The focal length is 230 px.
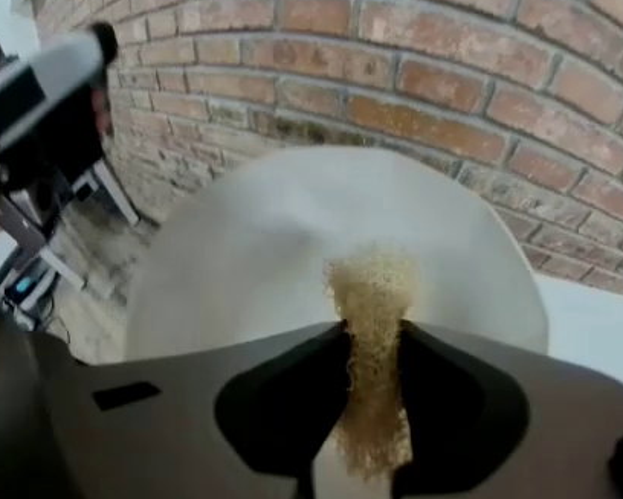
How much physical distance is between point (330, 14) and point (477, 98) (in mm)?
213

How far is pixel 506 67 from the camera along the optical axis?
0.470 feet

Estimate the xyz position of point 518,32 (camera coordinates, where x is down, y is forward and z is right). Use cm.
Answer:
(-22.2, 10.8, 20.1)

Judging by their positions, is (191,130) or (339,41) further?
(191,130)

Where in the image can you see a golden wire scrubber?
(373, 347)

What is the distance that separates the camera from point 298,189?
0.233 metres

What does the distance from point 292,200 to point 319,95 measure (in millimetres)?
185

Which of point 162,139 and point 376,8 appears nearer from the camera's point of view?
point 376,8

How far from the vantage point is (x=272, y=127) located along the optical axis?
383 mm

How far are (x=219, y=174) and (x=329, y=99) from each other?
1.313ft

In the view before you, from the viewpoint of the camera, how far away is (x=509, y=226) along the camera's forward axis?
294mm

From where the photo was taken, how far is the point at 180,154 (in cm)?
62.2

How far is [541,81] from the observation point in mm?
129

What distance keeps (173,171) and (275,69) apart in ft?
1.959

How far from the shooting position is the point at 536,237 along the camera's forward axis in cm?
27.9

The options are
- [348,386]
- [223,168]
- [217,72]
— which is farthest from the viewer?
[223,168]

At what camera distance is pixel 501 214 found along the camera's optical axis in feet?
0.941

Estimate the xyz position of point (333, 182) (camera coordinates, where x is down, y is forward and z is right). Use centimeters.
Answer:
(-7.1, 23.7, 2.2)
